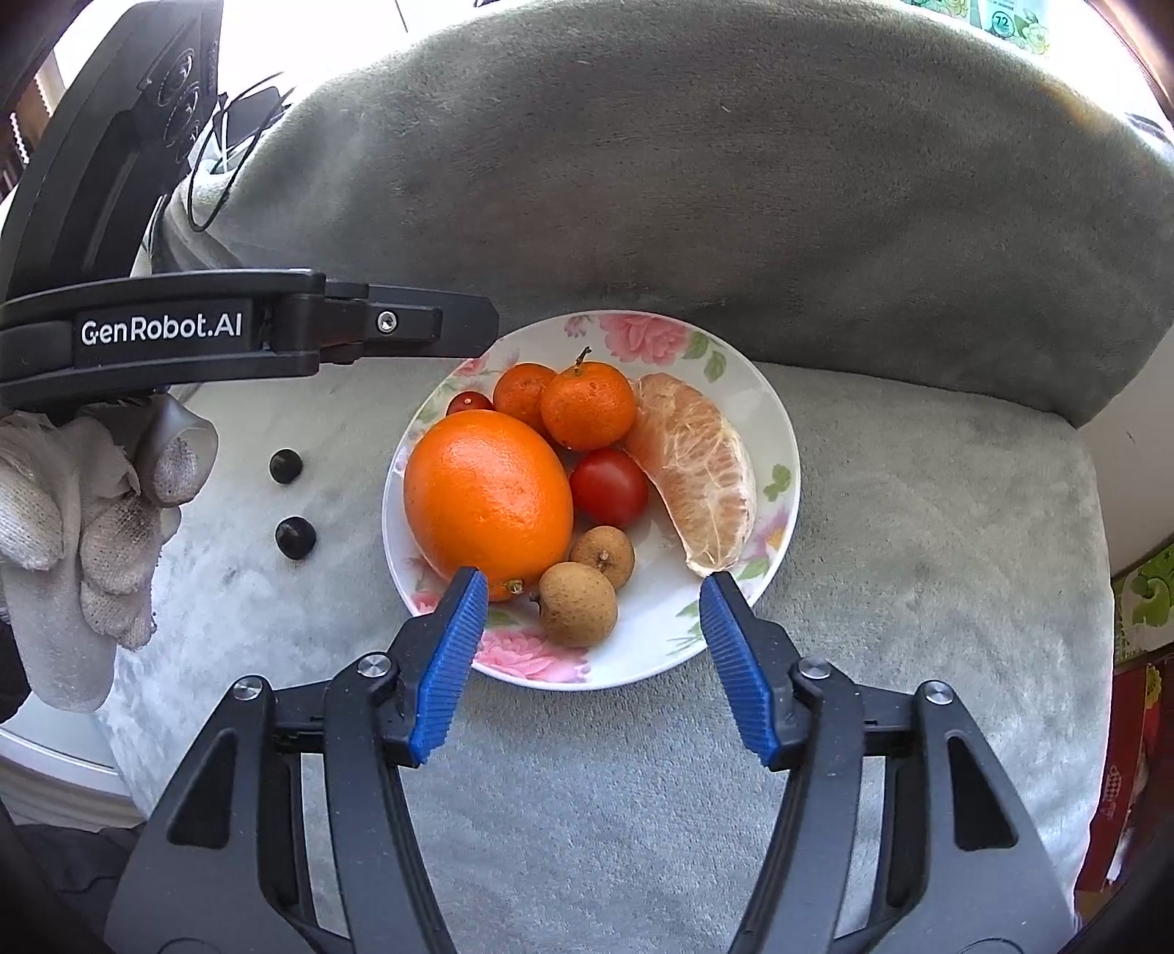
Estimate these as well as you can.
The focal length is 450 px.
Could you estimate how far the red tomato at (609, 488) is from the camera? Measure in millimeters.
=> 174mm
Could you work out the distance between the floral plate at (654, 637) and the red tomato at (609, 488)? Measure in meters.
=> 0.059m
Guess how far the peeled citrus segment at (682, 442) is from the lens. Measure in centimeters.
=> 16.6cm
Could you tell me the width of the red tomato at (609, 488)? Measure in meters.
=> 0.031m
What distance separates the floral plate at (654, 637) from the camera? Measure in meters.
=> 0.145m
